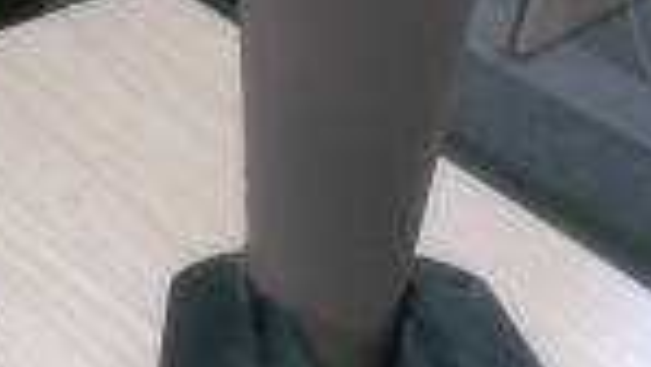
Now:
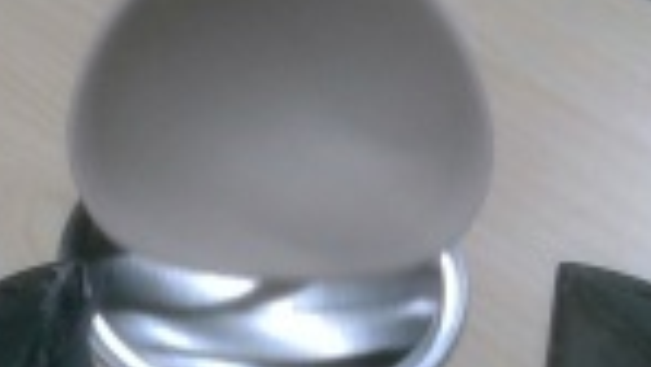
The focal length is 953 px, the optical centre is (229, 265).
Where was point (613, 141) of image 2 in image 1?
out of view
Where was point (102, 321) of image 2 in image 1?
out of view
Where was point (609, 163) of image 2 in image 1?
out of view
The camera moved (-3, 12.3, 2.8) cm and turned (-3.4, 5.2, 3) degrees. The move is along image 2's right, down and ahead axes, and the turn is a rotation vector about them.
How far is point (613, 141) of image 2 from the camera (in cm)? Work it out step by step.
Match in image 1: out of view, so can't triangulate
Depth ≈ 41.7 cm
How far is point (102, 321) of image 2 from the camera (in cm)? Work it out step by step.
Match in image 1: out of view, so can't triangulate
Depth ≈ 31.9 cm
